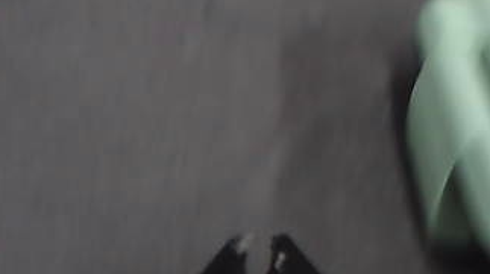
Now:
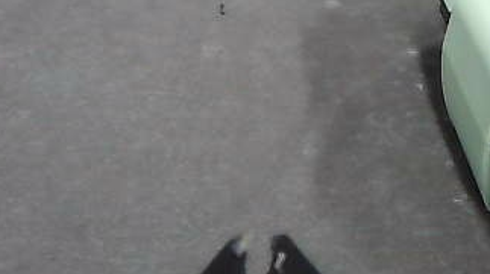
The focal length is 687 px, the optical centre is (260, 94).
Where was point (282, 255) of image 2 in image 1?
on the gripper
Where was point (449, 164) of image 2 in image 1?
[401, 192]
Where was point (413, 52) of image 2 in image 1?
[384, 78]
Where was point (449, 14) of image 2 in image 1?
[424, 59]
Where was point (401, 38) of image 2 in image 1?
[375, 62]
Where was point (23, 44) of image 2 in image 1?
[11, 9]
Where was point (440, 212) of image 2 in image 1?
[387, 238]
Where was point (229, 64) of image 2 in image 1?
[210, 61]
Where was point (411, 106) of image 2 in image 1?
[375, 130]
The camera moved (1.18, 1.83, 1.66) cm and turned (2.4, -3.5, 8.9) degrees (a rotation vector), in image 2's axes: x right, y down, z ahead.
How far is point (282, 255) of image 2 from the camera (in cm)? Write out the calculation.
In image 1: it moves with the camera, so can't triangulate
Estimated depth ≈ 11.3 cm
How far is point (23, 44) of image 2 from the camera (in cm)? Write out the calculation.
In image 1: (11, 9)
Lens distortion: small
Without the rotation = (11, 9) rotated by (-2.4, 3.5, -8.9) degrees = (50, 75)
Shift in y = 75 − 44 = 31 px
Pixels from centre = 75 − 94 = -19 px
Depth = (focal length × move down − pixels from centre × move ahead) / shift = (687 × 1.83 − (-19) × 1.66) / 31 = (1257.21 − (-31.54)) / 31 = 1288.75 / 31 = 41.6 cm
